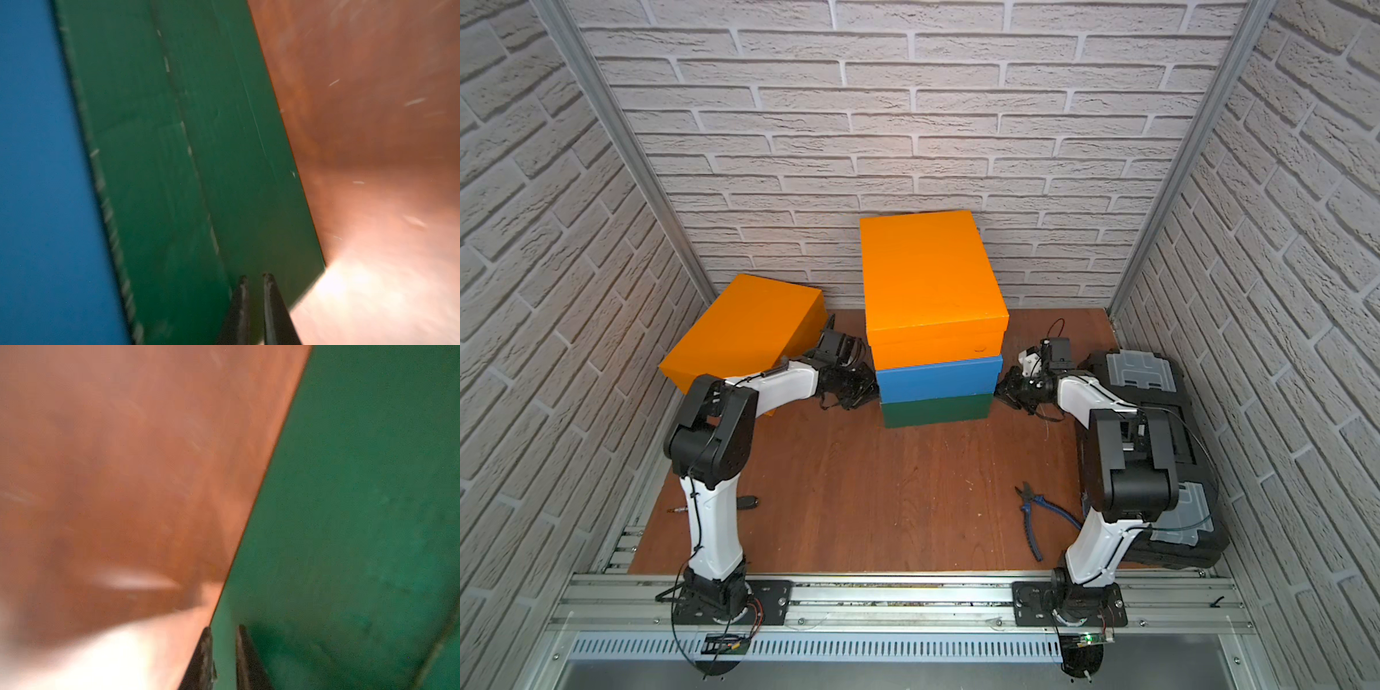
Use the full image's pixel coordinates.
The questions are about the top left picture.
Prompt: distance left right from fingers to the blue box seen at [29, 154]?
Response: 3.1 in left, roughly.

